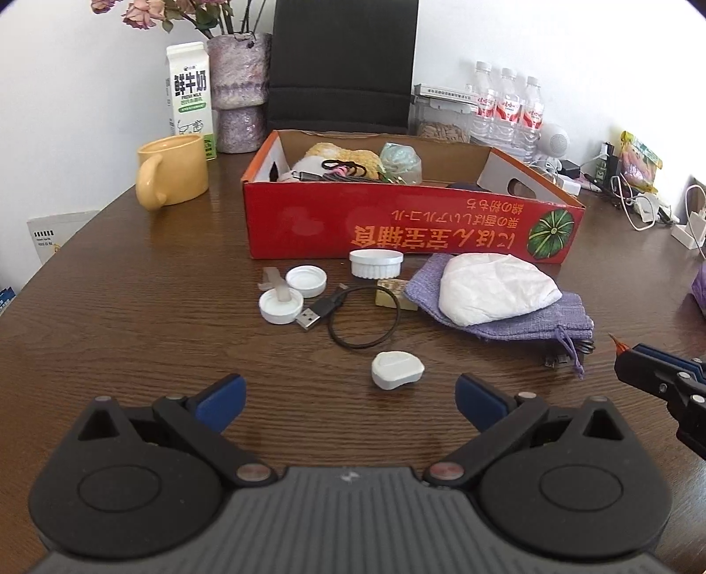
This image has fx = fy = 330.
**At what distance from the camera does the point at (342, 322) appear? In centimeters, please. A rough figure will do. Digits only.**
22

**What's the straight distance from the point at (212, 330) over to the point at (133, 274)? In centimeters, please. A rough figure will do. Digits only.**
12

**What depth does the camera see the point at (503, 185) at? In centimeters, please. A rough figure will do. Digits only.**
41

**Report the depth value at the point at (152, 356). In centimeters, please. A rough figure will do. Digits only.**
19

